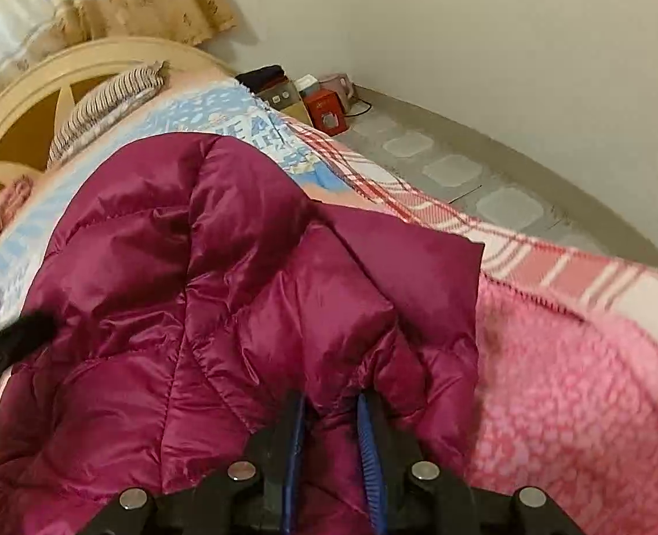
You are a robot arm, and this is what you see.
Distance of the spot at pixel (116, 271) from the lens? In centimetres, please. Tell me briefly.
Looking through the camera, the spot at pixel (116, 271) is about 11.9 centimetres away.
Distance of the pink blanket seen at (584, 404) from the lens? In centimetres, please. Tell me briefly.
Looking through the camera, the pink blanket seen at (584, 404) is about 10.5 centimetres away.
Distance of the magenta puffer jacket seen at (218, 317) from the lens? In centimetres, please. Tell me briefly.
Looking through the camera, the magenta puffer jacket seen at (218, 317) is about 12.2 centimetres away.
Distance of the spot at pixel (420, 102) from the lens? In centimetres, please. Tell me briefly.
Looking through the camera, the spot at pixel (420, 102) is about 140.0 centimetres away.
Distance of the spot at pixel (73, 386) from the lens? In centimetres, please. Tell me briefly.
Looking through the camera, the spot at pixel (73, 386) is about 11.4 centimetres away.
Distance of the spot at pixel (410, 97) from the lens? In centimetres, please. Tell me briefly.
Looking through the camera, the spot at pixel (410, 97) is about 144.3 centimetres away.
